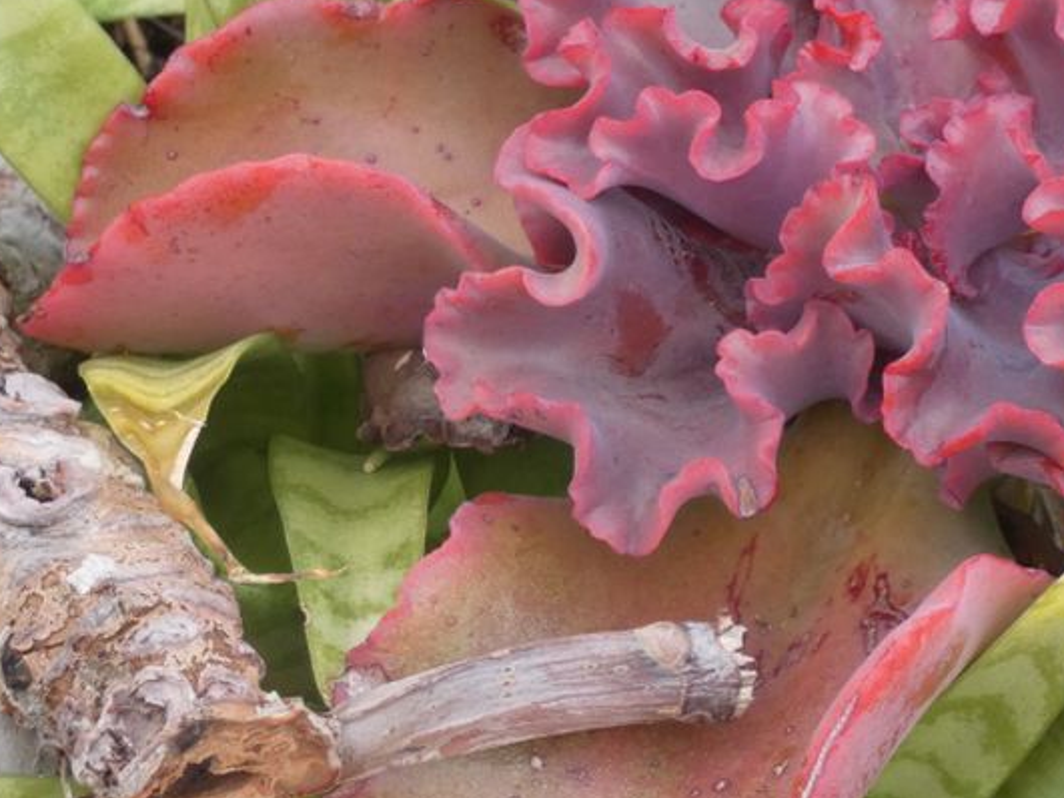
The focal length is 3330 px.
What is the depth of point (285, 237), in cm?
63.5
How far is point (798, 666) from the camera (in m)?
0.63
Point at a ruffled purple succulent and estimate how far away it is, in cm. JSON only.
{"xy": [882, 189], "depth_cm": 65.0}
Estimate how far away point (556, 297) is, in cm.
62.2
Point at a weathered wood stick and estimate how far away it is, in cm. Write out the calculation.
Pixel: (546, 696)
Opposite edges: (335, 730), (750, 660)
Span in the image = √((750 - 335)² + (730 - 660)²) = 421 px
Physical span ≈ 7.6 cm
Depth = focal length × physical span / span in the image = 3330 × 7.6 / 421 = 60.1 cm
